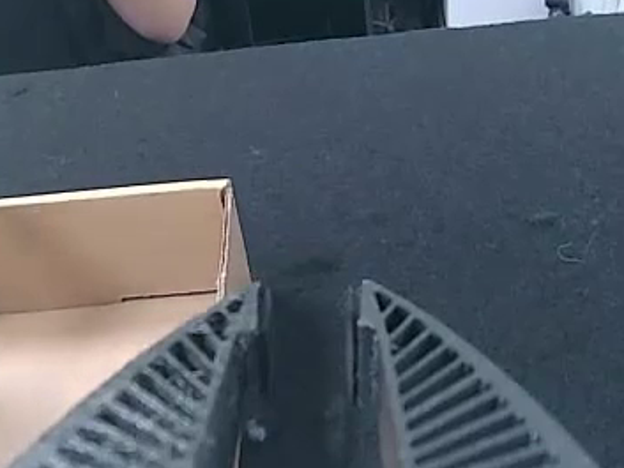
(1) The point at column 575, row 299 vs the point at column 50, row 101, which is nearer the lens? Format: JSON
Solution: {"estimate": "point at column 575, row 299"}
(2) The point at column 582, row 211 vs the point at column 614, row 67, which is nearer the lens? Format: JSON
Solution: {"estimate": "point at column 582, row 211"}
(3) The point at column 372, row 269 vs the point at column 384, row 131, which is nearer the lens? Format: JSON
Solution: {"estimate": "point at column 372, row 269"}
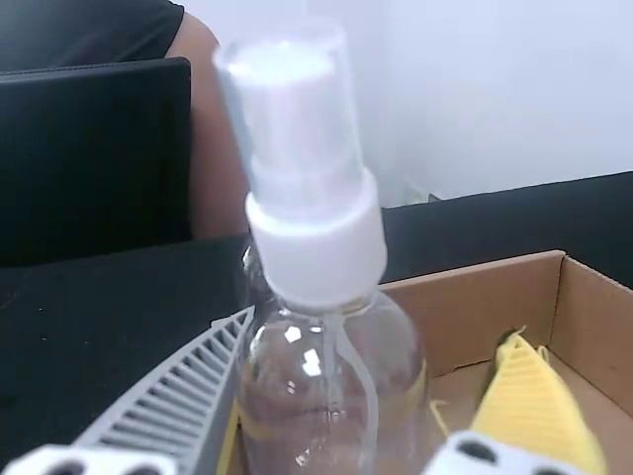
(4) The point at column 33, row 320 vs the point at column 39, row 377, which is nearer the lens? Format: JSON
Solution: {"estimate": "point at column 39, row 377"}
(5) The point at column 375, row 47 vs the point at column 448, row 150, which is nearer the lens? Format: JSON
Solution: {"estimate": "point at column 448, row 150"}
(6) The point at column 447, row 18 vs the point at column 46, row 365, which is nearer the lens? Format: JSON
Solution: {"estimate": "point at column 46, row 365"}
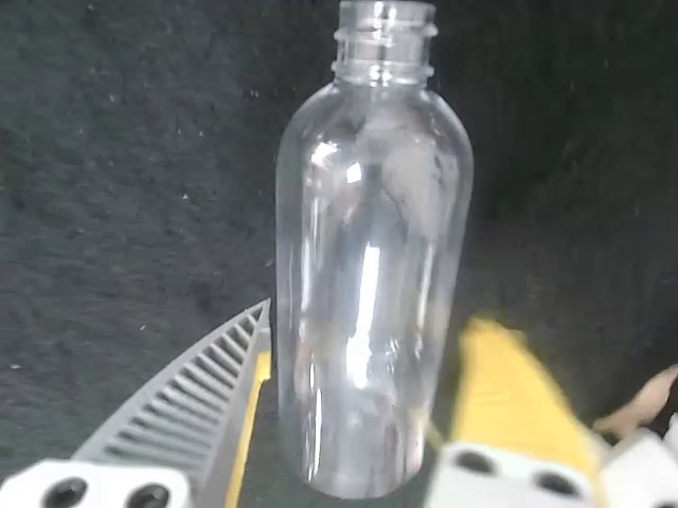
(7) The point at column 175, row 237 vs the point at column 231, row 66, which is nearer the lens? Format: JSON
Solution: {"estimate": "point at column 231, row 66"}
(8) The point at column 150, row 19 vs the point at column 521, row 242, which is nearer the lens? Format: JSON
Solution: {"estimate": "point at column 150, row 19"}
